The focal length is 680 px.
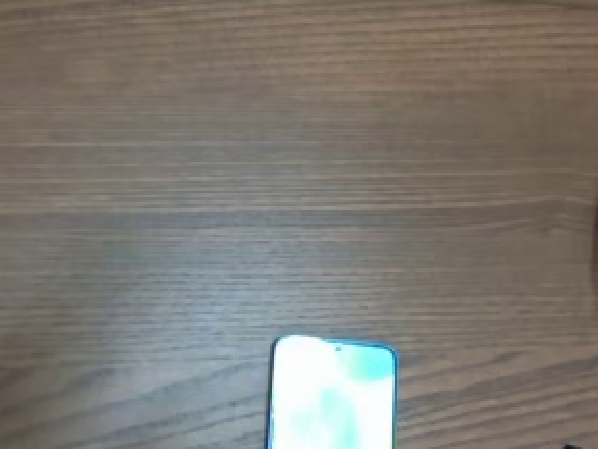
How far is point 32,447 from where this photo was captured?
354 millimetres

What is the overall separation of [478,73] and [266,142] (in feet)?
0.55

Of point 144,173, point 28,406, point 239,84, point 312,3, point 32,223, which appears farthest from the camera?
point 312,3

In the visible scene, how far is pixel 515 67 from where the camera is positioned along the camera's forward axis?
50.9 cm

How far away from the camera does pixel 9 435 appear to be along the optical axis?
353 millimetres

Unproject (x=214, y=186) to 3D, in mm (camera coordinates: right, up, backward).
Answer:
(-54, 24, -423)

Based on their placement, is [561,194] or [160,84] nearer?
[160,84]

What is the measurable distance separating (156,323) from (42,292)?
0.225 ft

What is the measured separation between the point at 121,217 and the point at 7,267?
7.2 centimetres

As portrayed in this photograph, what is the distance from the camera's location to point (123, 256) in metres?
0.40

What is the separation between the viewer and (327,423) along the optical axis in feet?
1.29

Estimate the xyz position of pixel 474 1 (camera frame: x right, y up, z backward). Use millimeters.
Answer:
(127, 164, -516)

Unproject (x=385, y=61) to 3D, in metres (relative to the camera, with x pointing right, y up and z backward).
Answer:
(0.058, 0.113, -0.481)

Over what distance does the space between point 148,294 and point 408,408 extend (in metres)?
0.17

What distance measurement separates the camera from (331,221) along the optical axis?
0.44 metres

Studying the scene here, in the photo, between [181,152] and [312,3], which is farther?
[312,3]

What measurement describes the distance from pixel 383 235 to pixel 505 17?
7.96 inches

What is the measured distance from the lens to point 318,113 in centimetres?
45.6

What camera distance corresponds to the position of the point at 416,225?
453mm

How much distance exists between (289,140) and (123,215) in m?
0.12

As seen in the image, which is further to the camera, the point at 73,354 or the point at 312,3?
the point at 312,3

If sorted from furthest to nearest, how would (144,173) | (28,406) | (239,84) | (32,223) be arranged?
(239,84), (144,173), (32,223), (28,406)

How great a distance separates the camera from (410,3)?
501 mm
